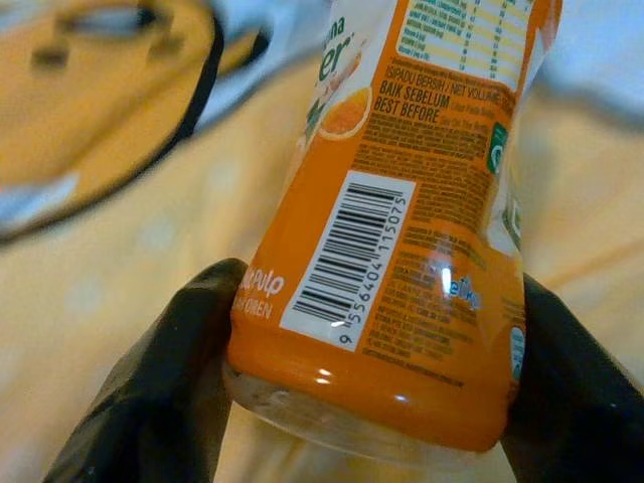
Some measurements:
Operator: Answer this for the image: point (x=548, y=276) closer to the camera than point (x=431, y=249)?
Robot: no
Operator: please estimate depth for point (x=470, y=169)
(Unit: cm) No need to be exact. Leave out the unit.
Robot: 7
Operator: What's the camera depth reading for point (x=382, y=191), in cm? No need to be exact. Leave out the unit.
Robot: 7
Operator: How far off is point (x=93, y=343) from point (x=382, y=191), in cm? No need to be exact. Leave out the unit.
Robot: 9
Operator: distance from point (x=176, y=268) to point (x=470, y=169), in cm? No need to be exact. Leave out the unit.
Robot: 9
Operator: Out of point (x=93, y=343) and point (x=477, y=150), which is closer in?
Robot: point (x=477, y=150)
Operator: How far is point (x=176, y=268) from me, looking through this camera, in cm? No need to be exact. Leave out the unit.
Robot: 12
